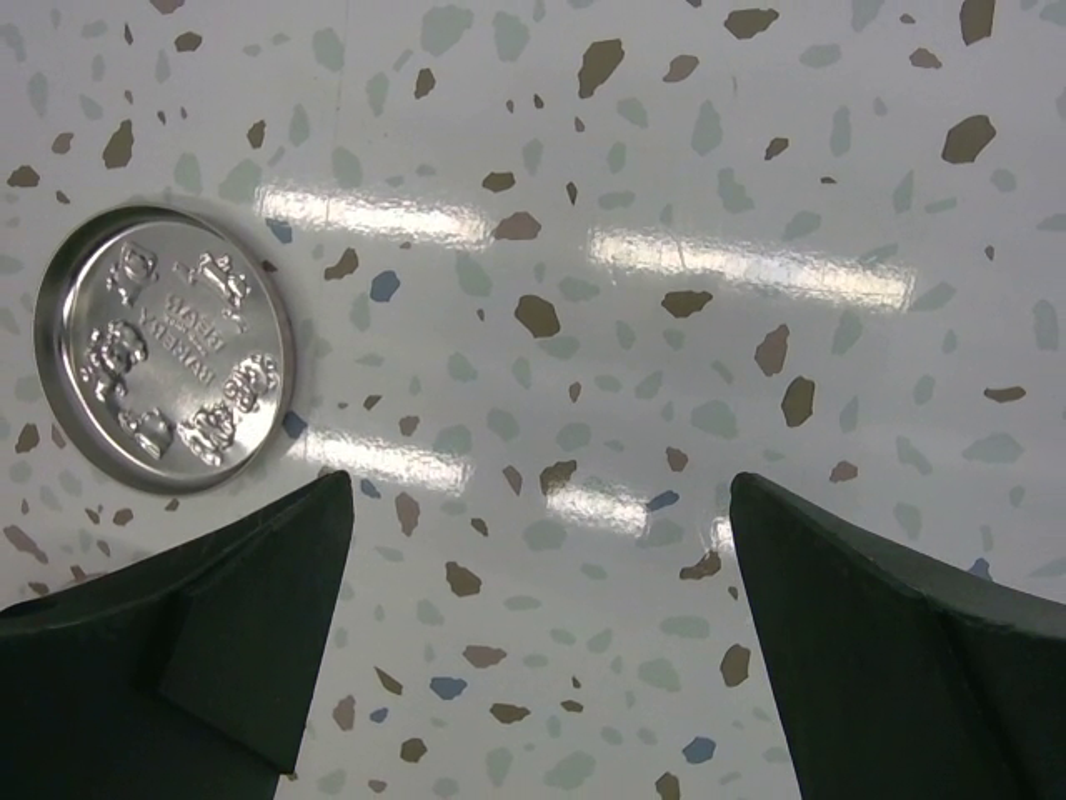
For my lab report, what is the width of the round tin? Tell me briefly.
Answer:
It measures about 0.135 meters.
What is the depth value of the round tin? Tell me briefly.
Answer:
About 0.316 meters from the camera.
